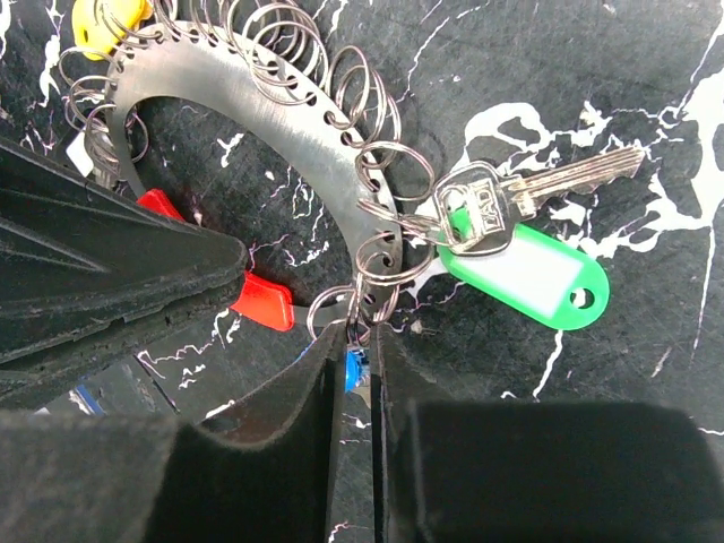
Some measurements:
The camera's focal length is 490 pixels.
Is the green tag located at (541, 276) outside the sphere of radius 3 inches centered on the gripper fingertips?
No.
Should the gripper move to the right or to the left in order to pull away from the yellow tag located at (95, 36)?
Right.
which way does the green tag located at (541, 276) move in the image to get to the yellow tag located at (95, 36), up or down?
Up.
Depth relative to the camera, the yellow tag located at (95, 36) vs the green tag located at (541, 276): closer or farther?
Farther.
